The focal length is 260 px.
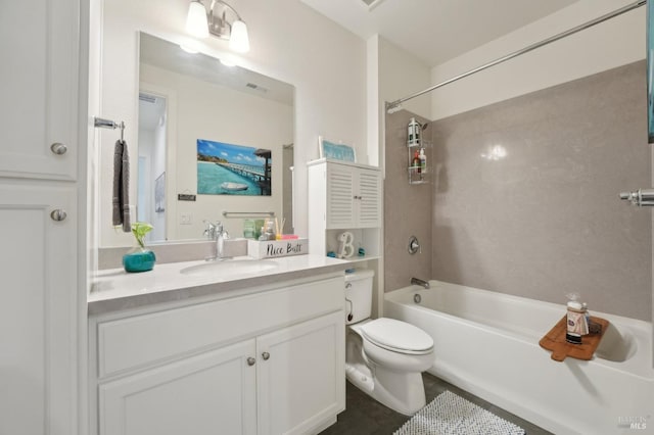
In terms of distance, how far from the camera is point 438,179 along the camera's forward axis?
103 inches

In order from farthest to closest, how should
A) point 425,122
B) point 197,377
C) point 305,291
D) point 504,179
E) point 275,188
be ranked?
point 425,122, point 504,179, point 275,188, point 305,291, point 197,377

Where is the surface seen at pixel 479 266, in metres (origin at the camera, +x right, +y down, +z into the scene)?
(1.36, 0.43, 2.33)

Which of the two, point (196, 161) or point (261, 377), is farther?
point (196, 161)

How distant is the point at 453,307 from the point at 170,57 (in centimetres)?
283

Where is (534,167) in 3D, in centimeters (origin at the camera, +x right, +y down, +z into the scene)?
(162, -39, 203)

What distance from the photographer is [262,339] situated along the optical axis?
1056 millimetres

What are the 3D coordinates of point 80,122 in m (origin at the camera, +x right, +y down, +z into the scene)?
(-0.65, -0.25, 0.69)

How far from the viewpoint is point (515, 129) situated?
6.98ft

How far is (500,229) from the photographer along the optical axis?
2.21 meters

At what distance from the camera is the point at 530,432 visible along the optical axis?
1356mm

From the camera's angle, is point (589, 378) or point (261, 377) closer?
point (261, 377)

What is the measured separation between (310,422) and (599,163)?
239 cm

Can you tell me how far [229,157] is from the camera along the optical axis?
5.04 feet

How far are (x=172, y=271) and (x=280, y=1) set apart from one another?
69.8 inches

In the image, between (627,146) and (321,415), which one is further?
(627,146)

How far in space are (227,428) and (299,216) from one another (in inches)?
45.6

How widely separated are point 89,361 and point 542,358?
197 cm

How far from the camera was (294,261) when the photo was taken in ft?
4.55

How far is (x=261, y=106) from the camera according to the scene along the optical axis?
1.66 m

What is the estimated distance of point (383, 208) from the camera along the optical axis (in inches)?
84.7

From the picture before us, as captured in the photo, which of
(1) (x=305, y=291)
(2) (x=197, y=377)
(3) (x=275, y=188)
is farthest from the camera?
(3) (x=275, y=188)

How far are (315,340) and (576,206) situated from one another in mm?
2034
